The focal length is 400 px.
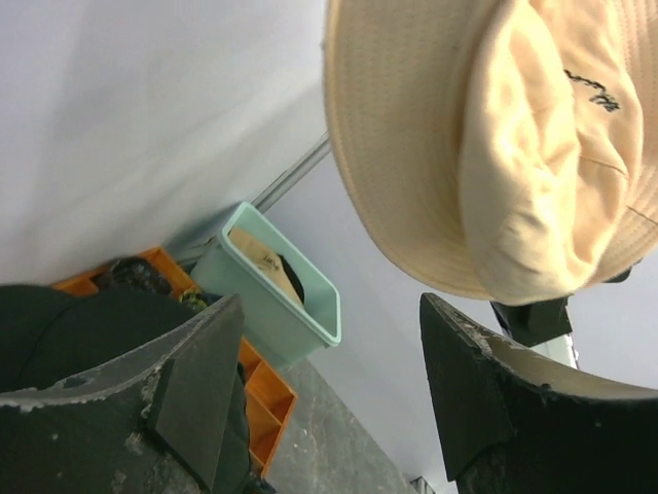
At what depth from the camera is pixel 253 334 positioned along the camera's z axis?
710 millimetres

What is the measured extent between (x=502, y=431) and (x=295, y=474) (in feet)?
2.115

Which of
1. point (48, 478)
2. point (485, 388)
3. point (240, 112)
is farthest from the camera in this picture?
point (240, 112)

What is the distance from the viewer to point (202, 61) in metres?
0.331

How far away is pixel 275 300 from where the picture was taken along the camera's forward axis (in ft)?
2.194

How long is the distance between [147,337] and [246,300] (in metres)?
0.445

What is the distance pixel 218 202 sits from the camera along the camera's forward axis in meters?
0.690

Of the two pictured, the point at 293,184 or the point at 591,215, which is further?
the point at 293,184

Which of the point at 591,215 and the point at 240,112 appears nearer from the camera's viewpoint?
the point at 591,215

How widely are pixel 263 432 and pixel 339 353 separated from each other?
36.5 cm

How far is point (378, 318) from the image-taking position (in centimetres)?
90.6

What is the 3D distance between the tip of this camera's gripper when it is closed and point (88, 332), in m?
0.146

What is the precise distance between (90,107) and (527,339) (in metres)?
0.438

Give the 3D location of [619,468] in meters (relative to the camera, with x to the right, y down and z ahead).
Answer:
(0.035, 0.028, 0.050)

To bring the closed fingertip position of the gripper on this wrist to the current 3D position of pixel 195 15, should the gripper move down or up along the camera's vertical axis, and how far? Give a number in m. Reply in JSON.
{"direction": "up", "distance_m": 0.184}

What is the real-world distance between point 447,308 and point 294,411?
68.5cm

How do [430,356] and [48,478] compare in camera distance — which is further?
[430,356]

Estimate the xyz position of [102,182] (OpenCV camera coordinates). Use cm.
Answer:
(-21.9, -6.0, 37.4)

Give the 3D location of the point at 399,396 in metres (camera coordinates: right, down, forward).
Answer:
(0.148, 0.347, 0.922)

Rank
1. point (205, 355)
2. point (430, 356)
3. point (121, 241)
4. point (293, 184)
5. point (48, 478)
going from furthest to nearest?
point (293, 184) > point (121, 241) > point (430, 356) > point (205, 355) > point (48, 478)

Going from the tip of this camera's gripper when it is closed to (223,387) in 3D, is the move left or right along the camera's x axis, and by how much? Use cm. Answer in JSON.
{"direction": "left", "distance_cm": 3.1}

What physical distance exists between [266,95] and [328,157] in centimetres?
40.1

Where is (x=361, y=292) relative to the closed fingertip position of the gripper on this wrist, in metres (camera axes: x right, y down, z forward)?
(0.061, 0.086, 0.757)

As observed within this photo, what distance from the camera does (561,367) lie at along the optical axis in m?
0.081

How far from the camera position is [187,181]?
0.513 metres

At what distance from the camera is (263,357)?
73.5 cm

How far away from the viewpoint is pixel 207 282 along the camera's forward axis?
66.8 cm
